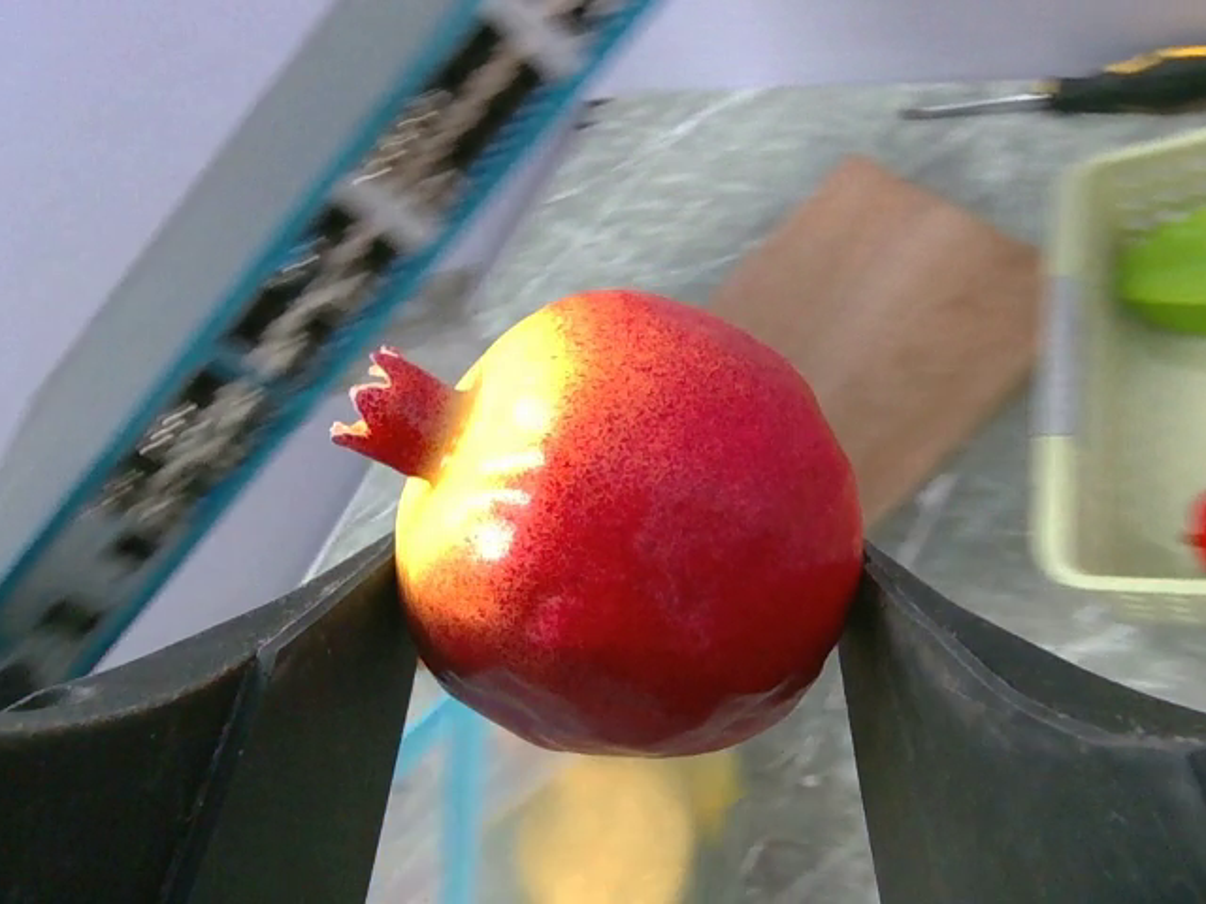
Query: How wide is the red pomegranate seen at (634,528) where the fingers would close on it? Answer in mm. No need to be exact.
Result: 65 mm
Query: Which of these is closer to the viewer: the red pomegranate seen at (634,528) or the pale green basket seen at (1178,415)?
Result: The red pomegranate
